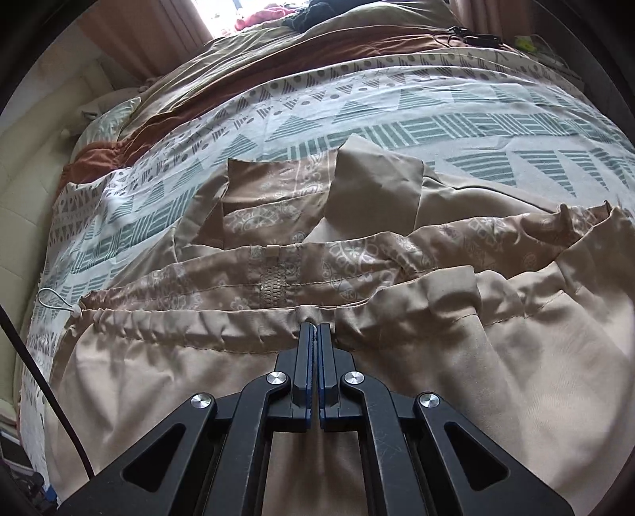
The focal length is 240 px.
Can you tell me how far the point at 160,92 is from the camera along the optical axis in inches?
23.95

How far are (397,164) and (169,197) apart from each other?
0.287 meters

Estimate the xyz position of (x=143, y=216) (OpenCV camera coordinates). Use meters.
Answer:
(-0.244, -0.081, 0.294)

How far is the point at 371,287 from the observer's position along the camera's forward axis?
0.124 metres

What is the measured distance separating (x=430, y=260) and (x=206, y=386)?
5.35 inches

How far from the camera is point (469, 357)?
0.082 m

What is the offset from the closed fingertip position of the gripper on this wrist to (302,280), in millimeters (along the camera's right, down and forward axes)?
(-8, -33, 6)

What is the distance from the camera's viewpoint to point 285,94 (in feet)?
1.152

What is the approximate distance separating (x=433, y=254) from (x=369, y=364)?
6.4 centimetres

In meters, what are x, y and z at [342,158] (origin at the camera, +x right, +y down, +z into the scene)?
(0.019, -0.078, 0.160)

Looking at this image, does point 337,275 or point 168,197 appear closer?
point 337,275

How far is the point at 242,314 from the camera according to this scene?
0.436 feet

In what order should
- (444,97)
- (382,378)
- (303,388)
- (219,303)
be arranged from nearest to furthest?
(303,388), (382,378), (219,303), (444,97)

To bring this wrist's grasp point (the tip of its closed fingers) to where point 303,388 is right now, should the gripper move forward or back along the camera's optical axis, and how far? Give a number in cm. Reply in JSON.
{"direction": "back", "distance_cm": 5.2}

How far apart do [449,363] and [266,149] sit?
0.270 m

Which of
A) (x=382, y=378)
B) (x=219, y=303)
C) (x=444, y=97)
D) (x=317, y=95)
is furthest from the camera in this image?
(x=317, y=95)

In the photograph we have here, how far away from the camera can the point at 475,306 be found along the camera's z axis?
9.3cm

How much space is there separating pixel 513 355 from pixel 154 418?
0.196 m

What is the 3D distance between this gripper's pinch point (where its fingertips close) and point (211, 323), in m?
0.062

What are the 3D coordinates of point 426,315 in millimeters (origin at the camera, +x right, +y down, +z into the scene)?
(46, 17, 96)

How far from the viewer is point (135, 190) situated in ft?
1.238

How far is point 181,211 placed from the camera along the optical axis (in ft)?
0.836

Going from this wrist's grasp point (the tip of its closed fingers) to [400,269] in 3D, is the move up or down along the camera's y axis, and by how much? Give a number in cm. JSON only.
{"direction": "up", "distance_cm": 3.8}

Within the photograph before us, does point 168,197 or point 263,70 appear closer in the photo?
point 168,197

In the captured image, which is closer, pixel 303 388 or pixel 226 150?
pixel 303 388

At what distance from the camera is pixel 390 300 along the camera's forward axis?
0.345 feet
